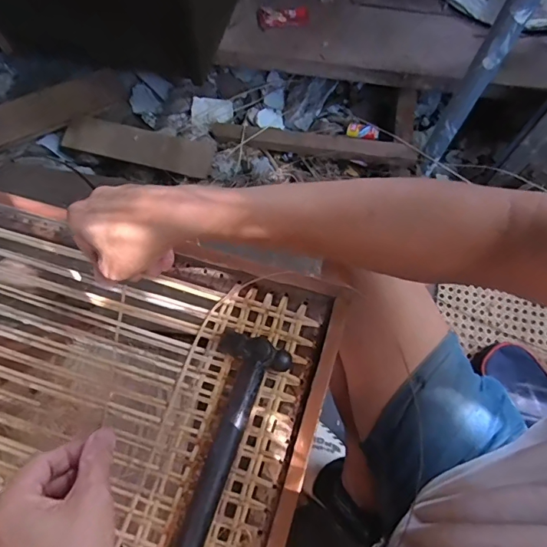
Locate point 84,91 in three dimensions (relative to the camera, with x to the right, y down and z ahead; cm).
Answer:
(-53.9, -52.0, 122.8)

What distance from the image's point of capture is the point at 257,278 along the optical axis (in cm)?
38.4

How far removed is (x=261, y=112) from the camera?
4.042ft

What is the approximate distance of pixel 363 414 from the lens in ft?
1.67

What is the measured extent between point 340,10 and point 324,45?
0.571 ft

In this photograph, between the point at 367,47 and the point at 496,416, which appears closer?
the point at 496,416

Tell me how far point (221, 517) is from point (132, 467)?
3.09 inches

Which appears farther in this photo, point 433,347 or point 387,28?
point 387,28

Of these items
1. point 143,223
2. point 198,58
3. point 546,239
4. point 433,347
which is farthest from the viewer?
point 198,58

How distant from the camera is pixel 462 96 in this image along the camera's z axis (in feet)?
2.81

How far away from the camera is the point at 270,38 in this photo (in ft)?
3.77

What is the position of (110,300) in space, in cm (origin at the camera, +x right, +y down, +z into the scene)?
(-14.6, 2.4, 38.7)

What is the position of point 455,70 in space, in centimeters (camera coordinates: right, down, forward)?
(47.2, -52.6, 109.8)

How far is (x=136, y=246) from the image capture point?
30.5 centimetres

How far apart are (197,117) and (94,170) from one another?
1.065 ft

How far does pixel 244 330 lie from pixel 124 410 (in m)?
0.12

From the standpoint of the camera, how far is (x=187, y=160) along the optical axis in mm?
1127

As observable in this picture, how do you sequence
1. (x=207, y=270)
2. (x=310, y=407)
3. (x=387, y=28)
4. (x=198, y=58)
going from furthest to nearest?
(x=387, y=28) → (x=198, y=58) → (x=207, y=270) → (x=310, y=407)

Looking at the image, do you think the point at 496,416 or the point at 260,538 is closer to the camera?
the point at 260,538

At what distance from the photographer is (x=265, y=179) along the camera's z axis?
113.6 centimetres

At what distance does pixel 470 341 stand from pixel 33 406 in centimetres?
74.4

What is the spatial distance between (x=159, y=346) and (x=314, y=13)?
1.16m

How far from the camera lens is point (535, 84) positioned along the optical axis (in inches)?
41.56
